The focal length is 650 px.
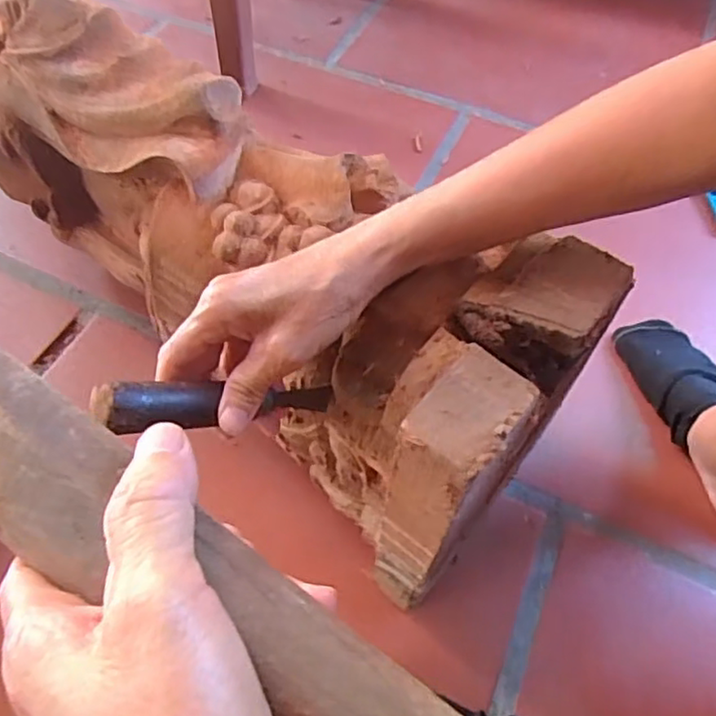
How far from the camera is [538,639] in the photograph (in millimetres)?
562

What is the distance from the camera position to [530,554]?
0.590 metres

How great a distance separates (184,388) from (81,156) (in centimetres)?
27.7

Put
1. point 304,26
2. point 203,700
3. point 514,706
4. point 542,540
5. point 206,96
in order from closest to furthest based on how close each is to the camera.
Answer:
1. point 203,700
2. point 206,96
3. point 514,706
4. point 542,540
5. point 304,26

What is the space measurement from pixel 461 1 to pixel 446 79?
0.700 ft

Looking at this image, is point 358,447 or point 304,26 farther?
point 304,26

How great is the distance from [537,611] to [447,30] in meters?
0.901

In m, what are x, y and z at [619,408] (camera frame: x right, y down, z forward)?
(0.262, 0.050, 0.666)

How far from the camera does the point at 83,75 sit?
51.2 centimetres

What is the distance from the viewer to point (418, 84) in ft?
3.175

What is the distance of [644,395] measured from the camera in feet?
2.206

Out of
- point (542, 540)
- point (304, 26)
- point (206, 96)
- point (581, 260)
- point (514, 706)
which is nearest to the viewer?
point (581, 260)

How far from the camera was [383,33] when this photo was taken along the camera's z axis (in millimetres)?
1042

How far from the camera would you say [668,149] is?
32.4 cm

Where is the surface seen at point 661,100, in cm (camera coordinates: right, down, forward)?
(14.7, -12.5, 31.3)

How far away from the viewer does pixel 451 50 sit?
1.027m

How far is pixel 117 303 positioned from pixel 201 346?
1.365 ft

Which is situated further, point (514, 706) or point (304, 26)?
point (304, 26)

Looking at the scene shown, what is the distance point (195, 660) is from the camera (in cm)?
15.0

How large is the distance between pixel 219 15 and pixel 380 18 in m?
0.342

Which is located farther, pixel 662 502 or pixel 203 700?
pixel 662 502

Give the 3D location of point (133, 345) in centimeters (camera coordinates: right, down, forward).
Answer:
(-24.1, -1.4, 69.2)

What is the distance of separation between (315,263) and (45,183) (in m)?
0.394
